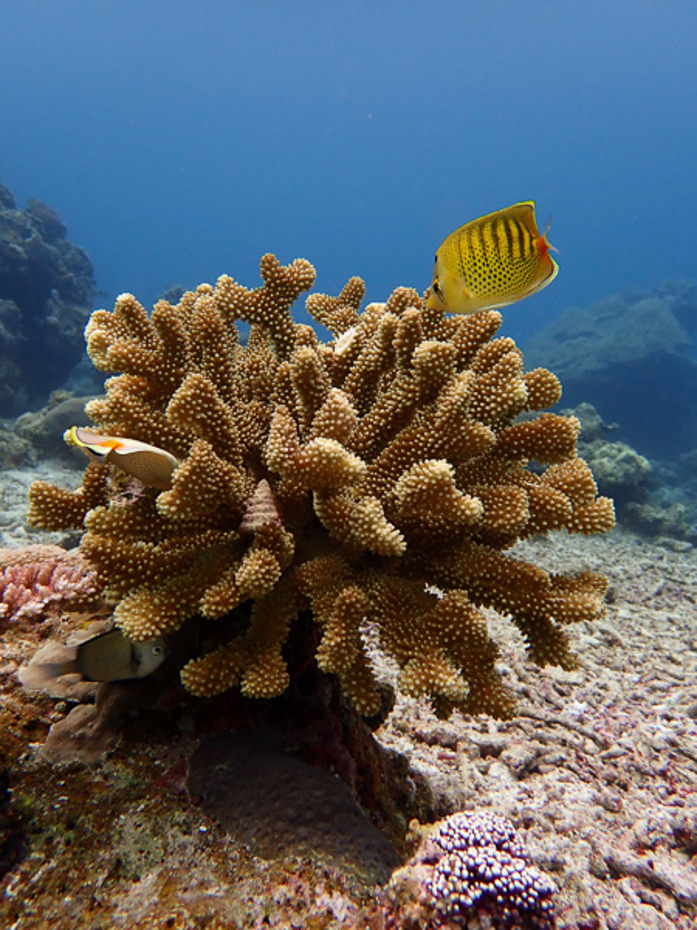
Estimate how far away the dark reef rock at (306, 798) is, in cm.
37.1
